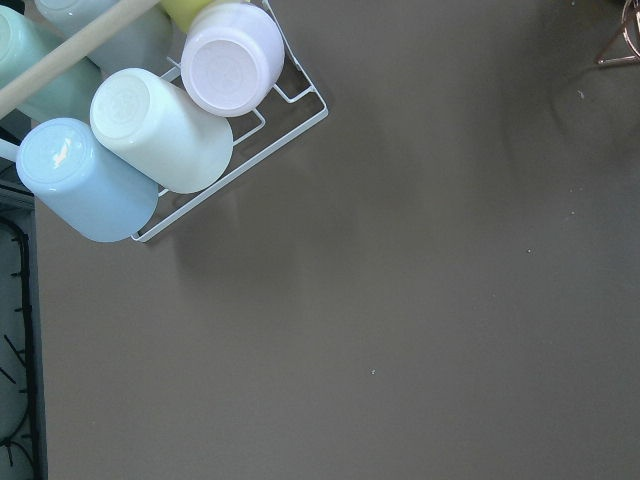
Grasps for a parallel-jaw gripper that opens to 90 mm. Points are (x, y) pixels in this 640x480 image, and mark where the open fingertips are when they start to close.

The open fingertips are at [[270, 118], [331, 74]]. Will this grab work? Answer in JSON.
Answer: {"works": true}

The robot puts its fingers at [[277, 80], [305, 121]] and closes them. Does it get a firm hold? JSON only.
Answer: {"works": true}

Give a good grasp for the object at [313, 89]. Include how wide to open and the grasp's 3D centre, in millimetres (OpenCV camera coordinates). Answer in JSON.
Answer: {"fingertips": [[292, 82], [314, 67]], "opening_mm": 26, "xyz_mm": [-16, -161, 446]}

